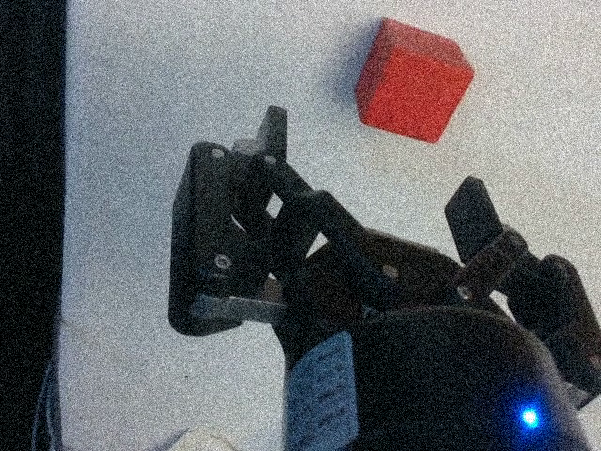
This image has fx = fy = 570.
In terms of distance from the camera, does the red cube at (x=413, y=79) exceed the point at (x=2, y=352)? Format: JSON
{"estimate": false}

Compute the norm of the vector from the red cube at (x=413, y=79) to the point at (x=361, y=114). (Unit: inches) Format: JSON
{"estimate_in": 1.5}

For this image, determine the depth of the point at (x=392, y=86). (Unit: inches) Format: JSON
{"estimate_in": 12.8}

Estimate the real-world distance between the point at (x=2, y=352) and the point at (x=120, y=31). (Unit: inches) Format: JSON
{"estimate_in": 13.3}

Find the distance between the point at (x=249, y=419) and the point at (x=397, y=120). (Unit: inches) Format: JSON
{"estimate_in": 15.5}

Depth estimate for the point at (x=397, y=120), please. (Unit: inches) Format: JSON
{"estimate_in": 13.3}

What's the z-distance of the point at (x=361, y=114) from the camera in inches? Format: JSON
{"estimate_in": 13.5}

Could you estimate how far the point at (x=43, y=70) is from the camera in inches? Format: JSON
{"estimate_in": 14.6}

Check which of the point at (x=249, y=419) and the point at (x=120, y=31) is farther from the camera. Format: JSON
{"estimate": "point at (x=249, y=419)"}

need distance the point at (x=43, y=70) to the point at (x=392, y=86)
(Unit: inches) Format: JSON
{"estimate_in": 8.8}

